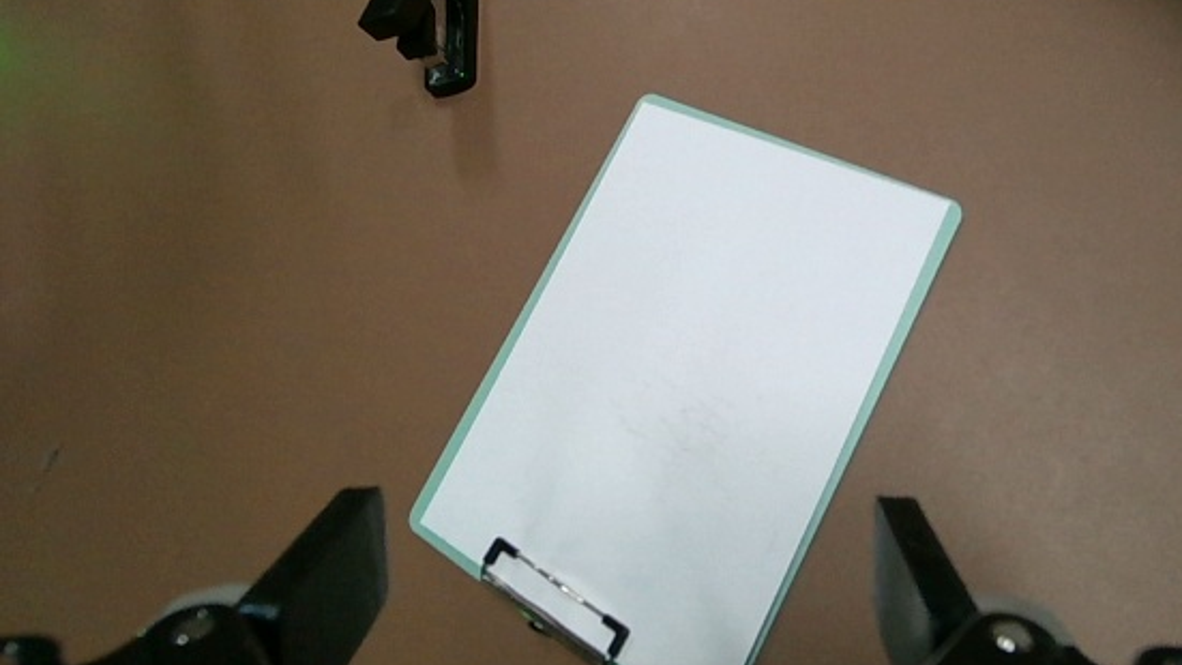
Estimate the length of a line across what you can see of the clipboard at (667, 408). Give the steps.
Real span ~ 30.3 cm
Endpoints: (559, 637), (792, 147)
Span in the image = sqrt((792 - 559)**2 + (637 - 147)**2) = 543 px
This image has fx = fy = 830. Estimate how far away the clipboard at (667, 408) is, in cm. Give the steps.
Depth = focal length * real span / span in the image = 830 * 30.3 / 543 = 46.3 cm
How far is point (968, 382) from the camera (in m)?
0.423
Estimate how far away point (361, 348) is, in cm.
56.0
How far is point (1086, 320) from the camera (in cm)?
41.5
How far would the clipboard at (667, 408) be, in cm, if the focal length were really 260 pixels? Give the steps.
Depth = focal length * real span / span in the image = 260 * 30.3 / 543 = 14.5 cm
